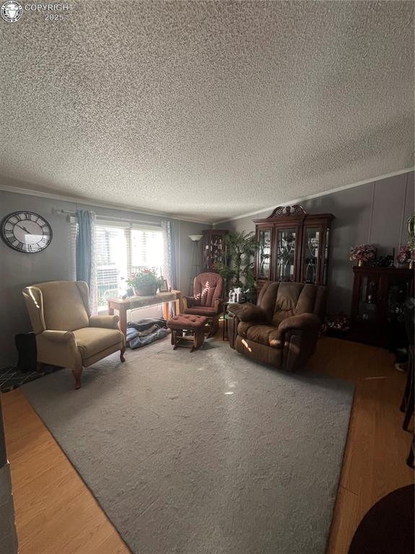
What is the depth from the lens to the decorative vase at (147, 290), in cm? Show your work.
Edge pixels: (135, 290), (157, 290)
Real span across the view ≈ 37.0 cm
Span in pixels = 157 - 135 = 22 px
Focal length ≈ 230 px
Depth = focal length × real span / span in pixels = 230 × 37.0 / 22 = 386.8 cm
